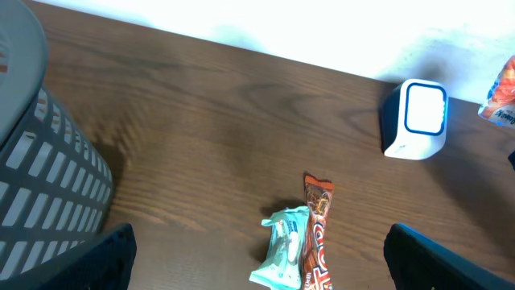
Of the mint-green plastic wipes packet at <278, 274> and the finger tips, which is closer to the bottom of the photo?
The mint-green plastic wipes packet at <278, 274>

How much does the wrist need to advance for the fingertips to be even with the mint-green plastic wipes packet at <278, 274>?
Around 16.6 cm

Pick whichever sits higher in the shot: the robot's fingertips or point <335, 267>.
The robot's fingertips

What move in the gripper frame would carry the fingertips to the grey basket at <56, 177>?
Left 17.6 cm, down 5.3 cm and forward 11.9 cm

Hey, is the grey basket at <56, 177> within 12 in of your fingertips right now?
Yep

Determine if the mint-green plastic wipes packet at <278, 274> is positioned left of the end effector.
Nope

